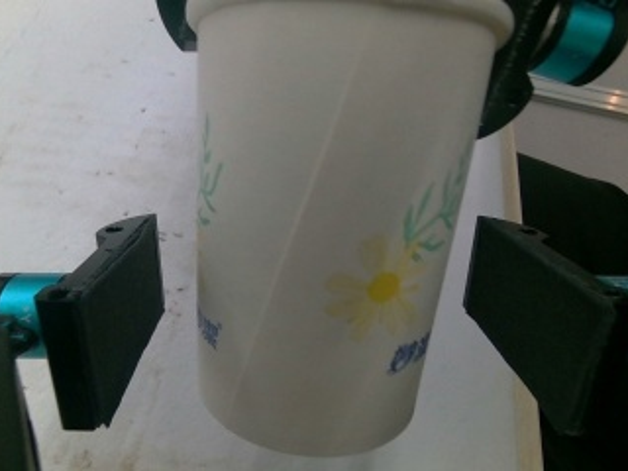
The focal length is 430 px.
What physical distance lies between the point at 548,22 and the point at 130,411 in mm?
180

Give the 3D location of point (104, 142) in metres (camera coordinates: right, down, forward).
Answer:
(-0.114, -0.051, 0.222)

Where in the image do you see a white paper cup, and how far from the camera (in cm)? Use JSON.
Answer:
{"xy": [330, 246], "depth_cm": 6.6}

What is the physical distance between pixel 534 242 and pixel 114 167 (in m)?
0.197

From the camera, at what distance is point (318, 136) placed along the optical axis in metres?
0.078

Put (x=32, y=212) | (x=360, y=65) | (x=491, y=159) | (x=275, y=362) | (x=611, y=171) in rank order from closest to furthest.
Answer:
(x=360, y=65) → (x=275, y=362) → (x=32, y=212) → (x=491, y=159) → (x=611, y=171)

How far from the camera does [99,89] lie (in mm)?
240

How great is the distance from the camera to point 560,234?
0.331 meters

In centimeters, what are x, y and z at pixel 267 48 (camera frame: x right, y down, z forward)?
(-0.9, -3.4, 7.7)

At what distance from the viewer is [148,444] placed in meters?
0.156

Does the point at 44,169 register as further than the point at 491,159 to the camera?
No

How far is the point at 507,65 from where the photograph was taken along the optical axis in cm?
10.5

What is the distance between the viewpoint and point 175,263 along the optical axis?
19.1 cm

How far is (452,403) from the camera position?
0.174m

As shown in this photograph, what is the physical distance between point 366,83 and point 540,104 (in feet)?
4.063

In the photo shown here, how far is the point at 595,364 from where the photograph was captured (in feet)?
0.224

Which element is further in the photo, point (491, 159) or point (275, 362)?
point (491, 159)

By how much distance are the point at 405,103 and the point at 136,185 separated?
0.557 ft
